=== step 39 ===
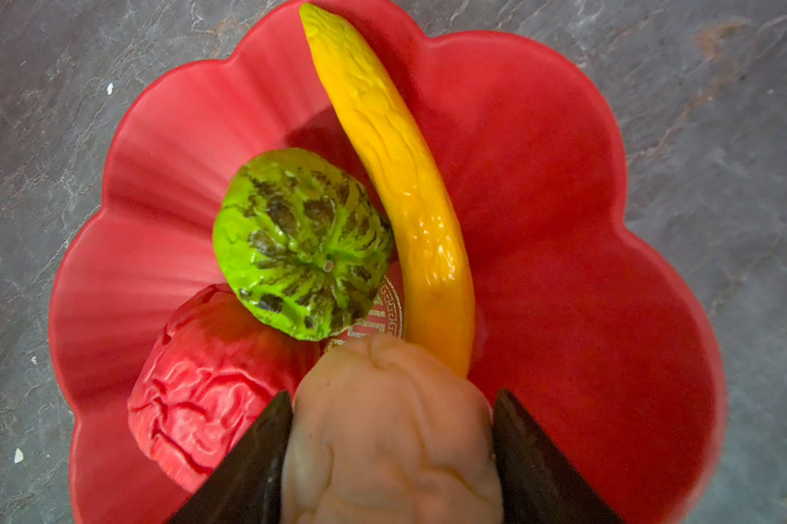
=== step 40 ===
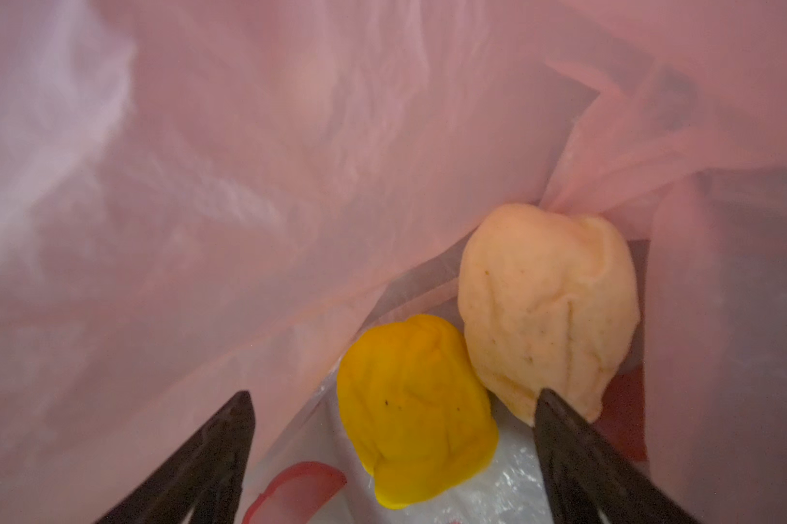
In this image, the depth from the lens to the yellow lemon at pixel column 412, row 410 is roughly 5.6 in.
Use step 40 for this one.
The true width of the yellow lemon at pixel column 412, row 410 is 2.6 in.
